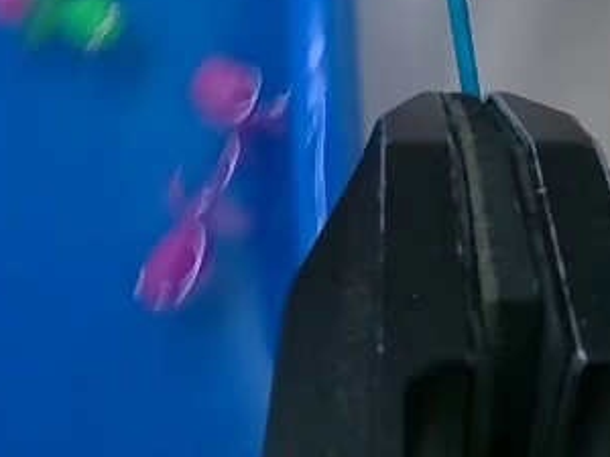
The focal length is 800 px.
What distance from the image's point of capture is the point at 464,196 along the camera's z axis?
0.07 m

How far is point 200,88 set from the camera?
0.24m

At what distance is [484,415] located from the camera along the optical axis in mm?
61

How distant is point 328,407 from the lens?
5.7cm

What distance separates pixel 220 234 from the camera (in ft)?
0.74

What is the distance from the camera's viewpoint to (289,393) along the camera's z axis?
0.191ft

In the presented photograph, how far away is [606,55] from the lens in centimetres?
24.4

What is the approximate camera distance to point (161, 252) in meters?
0.23

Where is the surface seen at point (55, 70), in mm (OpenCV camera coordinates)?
(-77, -50, 260)

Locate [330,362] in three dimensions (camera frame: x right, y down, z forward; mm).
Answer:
(2, 9, 59)

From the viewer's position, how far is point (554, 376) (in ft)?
0.19
